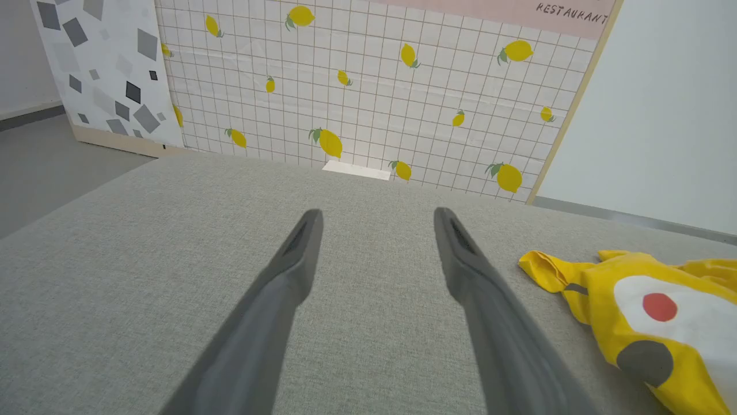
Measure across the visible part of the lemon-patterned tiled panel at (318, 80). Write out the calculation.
Real span ≈ 121.5 cm
Opposite edges: (169, 56), (563, 120)
Apparent span = √((563 − 169)² + (120 − 56)²) = 399 px
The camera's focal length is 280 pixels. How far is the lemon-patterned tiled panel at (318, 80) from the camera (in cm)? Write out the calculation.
Distance from the camera = focal length × real span ÷ apparent span = 280 × 121.5 ÷ 399 = 85.3 cm
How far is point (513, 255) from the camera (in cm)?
29.7
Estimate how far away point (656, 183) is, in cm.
96.0
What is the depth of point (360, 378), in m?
0.176
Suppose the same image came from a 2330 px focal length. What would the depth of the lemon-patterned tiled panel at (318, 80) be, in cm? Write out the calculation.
Distance from the camera = focal length × real span ÷ apparent span = 2330 × 121.5 ÷ 399 = 709.5 cm
